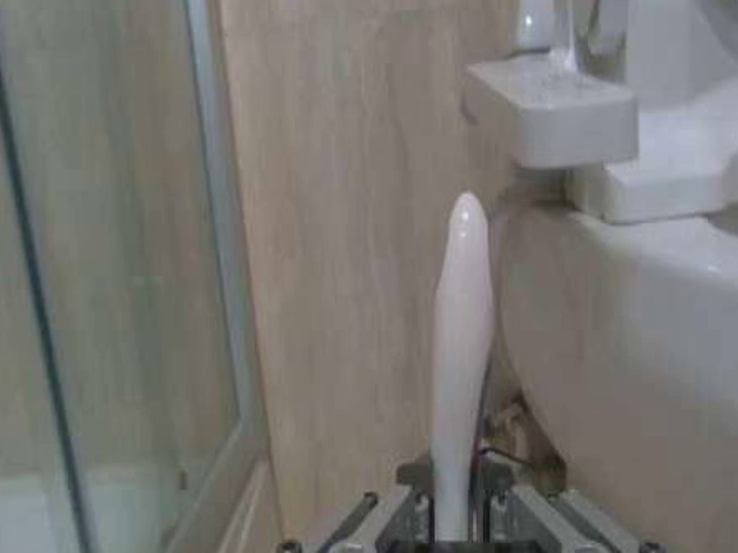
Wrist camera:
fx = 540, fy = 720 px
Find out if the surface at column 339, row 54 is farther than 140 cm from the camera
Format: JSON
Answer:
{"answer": false}
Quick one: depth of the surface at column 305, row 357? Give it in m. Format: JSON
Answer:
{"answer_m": 0.719}
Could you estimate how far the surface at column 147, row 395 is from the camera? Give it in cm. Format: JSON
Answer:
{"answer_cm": 66.1}
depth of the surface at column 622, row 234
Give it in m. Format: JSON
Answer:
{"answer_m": 0.368}
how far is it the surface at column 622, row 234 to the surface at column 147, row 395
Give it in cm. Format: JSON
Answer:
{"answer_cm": 54.2}
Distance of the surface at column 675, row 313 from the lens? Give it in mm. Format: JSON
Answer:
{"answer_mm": 301}
